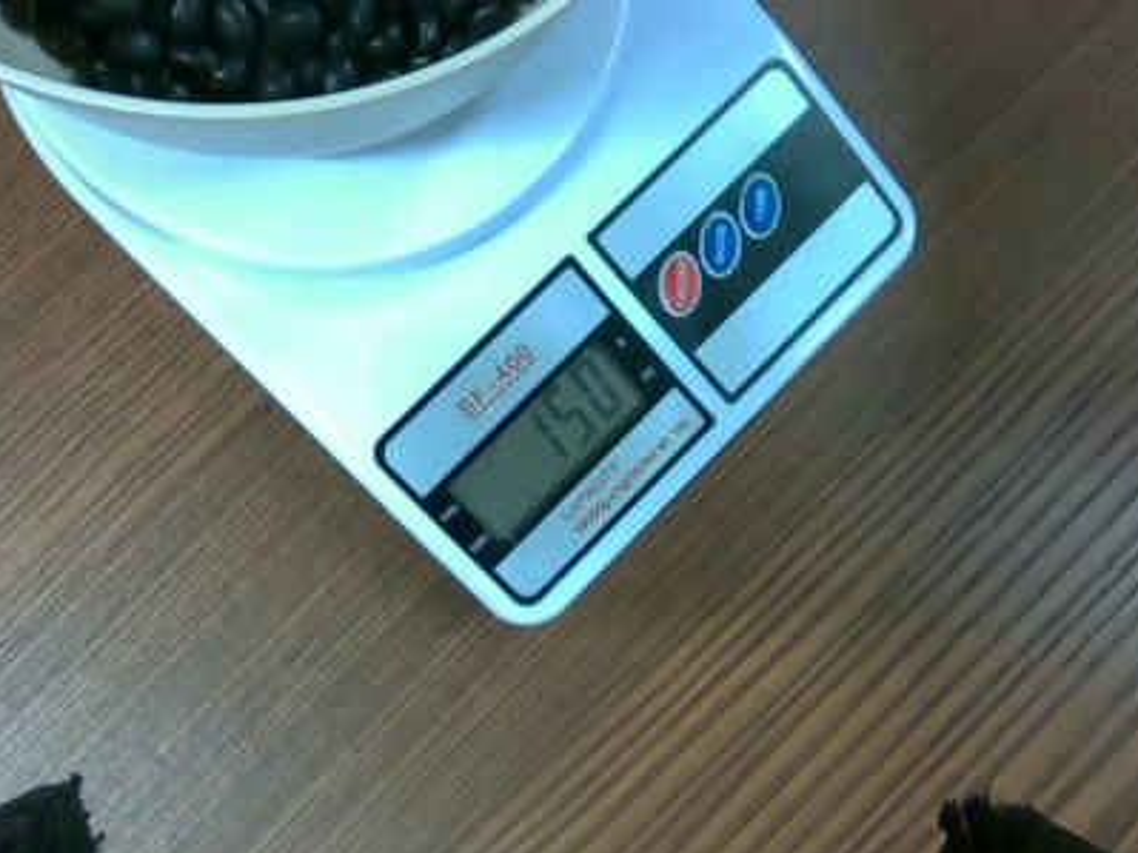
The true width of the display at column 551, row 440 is 2 centimeters.
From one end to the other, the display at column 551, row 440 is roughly 5 centimeters.
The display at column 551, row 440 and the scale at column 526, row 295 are 4 centimeters apart.
